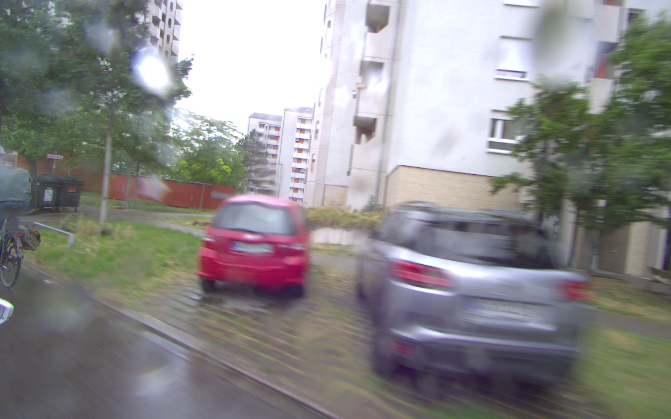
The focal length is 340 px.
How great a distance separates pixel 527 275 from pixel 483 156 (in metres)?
11.1

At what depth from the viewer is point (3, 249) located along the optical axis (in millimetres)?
4444

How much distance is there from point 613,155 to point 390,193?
809 centimetres

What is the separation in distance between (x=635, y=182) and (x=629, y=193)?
256mm

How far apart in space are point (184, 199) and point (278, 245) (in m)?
28.2

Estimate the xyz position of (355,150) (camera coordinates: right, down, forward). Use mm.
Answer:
(916, -3224, 16804)

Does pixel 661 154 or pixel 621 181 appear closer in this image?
pixel 661 154

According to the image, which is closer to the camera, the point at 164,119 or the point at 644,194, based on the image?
the point at 644,194

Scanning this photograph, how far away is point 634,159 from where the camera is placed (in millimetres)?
7519

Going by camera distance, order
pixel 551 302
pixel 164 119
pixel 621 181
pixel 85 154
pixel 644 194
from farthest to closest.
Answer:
pixel 85 154
pixel 164 119
pixel 621 181
pixel 644 194
pixel 551 302

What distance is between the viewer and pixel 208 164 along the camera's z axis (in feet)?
85.5

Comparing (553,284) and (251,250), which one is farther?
(251,250)

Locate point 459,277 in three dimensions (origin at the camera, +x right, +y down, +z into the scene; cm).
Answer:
(98, 45, 276)

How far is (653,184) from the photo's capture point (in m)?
7.08

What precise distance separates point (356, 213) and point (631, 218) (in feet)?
30.3

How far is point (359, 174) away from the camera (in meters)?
16.8

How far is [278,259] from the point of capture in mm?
4983

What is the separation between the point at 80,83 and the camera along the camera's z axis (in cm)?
729

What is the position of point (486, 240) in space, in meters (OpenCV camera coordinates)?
(1.18, 0.16, 2.71)

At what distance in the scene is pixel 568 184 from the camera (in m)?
9.46

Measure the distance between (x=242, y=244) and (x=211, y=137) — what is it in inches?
894

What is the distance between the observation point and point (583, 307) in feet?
9.25

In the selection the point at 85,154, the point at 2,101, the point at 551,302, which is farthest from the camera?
the point at 85,154
